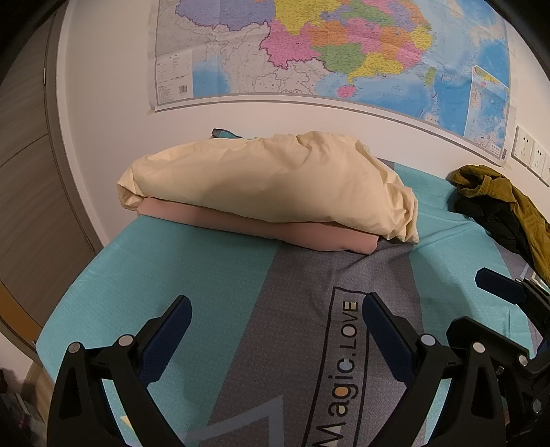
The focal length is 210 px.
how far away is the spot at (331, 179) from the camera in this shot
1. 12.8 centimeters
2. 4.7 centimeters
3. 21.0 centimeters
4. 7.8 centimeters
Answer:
3
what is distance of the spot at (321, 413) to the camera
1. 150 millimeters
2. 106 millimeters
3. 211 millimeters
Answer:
2
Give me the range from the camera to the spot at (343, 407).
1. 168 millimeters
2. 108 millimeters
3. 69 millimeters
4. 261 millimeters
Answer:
2
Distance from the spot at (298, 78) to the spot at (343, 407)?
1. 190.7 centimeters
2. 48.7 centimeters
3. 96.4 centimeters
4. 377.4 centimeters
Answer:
2
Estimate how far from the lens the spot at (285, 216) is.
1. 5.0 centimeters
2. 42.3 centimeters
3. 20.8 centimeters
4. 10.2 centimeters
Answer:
3
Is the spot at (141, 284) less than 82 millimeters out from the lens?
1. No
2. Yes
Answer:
1
